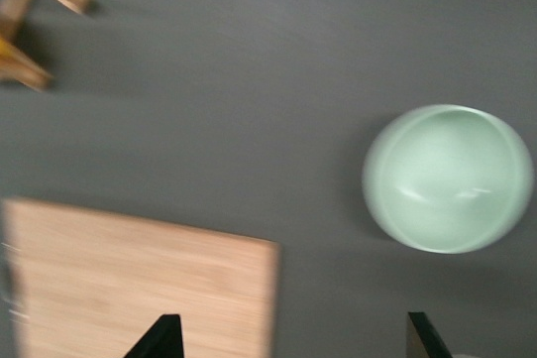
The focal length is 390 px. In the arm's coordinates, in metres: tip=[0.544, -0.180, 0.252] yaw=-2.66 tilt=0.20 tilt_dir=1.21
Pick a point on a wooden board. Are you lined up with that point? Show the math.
Wooden board: at (97, 273)
Going straight down, the gripper lands at: (346, 197)
Offset right in the image ≈ -0.305 m
Offset up in the image ≈ -0.096 m
Image right, in the arm's axes = (cos(yaw), sin(yaw)) = (cos(-2.66), sin(-2.66)) = (-0.886, -0.463)
Image up, in the arm's axes = (-sin(yaw), cos(yaw)) = (0.463, -0.886)
Move = offset right × image right + offset up × image up = -0.305 × (-0.886, -0.463) + (-0.096) × (0.463, -0.886) = (0.226, 0.226) m
Goal = tip + move = (0.544, -0.180) + (0.226, 0.226) = (0.770, 0.046) m
Distance to move = √(0.226² + 0.226²) = 0.320 m
Lined up (within 0.02 m)? 0.320 ≥ 0.02, so no
